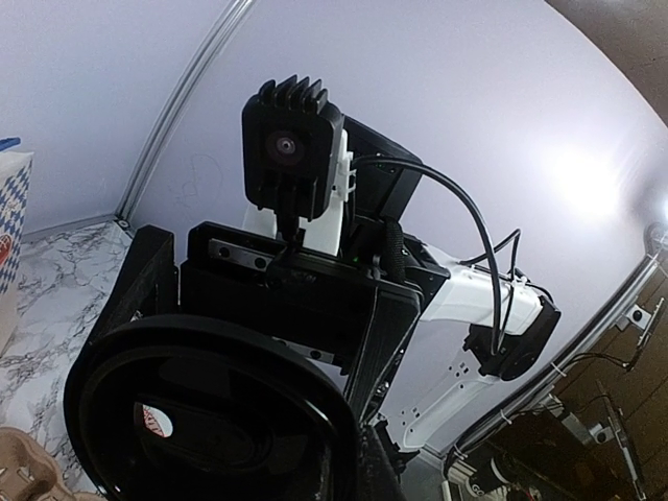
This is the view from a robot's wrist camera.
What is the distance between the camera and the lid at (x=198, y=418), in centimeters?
about 9.0 centimeters
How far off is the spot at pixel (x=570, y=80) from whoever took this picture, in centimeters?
about 52.2 centimeters
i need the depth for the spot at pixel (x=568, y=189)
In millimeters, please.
about 576 millimeters
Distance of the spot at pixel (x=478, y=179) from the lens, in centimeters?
about 61.3 centimeters
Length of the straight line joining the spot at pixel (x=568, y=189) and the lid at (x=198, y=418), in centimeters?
about 70.7 centimeters
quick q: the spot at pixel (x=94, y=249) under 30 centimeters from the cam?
no
